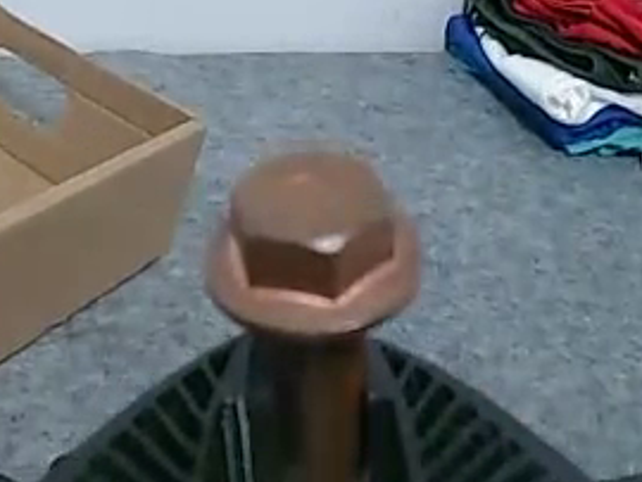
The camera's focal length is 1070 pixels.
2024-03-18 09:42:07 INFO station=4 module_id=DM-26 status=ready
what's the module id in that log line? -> DM-26
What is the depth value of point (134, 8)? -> Approximately 612 mm.
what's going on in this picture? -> a gripper is holding a copper-coloured hex flange bolt upright over a grey speckled surface, with a cardboard box on the left and a stack of folded fabric at the top right.
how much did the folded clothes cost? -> can't tell from the photo
